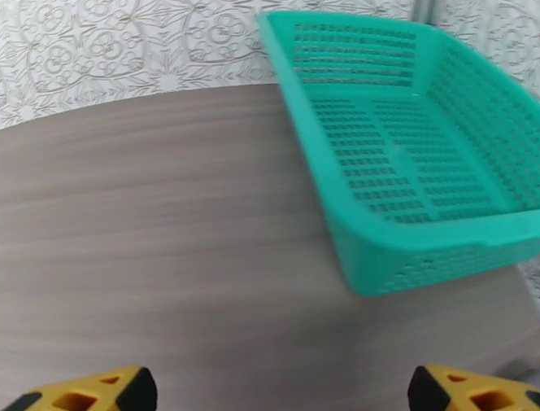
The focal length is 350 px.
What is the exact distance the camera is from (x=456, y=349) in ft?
0.595

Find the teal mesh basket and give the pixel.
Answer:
(454,236)

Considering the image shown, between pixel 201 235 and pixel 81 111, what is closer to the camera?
pixel 201 235

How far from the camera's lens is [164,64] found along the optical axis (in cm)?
41.9

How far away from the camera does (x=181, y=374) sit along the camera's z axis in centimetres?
17.8

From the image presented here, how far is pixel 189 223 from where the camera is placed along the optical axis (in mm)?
261

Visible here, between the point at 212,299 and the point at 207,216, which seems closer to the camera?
the point at 212,299

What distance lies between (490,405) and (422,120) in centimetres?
38.5

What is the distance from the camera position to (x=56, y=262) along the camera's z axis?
0.750 ft

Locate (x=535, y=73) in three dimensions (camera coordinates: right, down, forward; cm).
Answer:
(26.8, -14.0, 24.4)

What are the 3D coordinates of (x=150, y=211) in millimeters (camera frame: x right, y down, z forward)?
(-98, 4, 270)

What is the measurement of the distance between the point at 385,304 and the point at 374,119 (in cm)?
24.3

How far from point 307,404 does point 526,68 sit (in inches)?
14.47

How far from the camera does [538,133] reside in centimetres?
23.8

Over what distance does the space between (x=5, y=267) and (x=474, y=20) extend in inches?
22.13

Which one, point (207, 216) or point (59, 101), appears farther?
point (59, 101)

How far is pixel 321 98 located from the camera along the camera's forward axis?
41.1 cm

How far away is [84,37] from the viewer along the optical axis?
36.4 centimetres
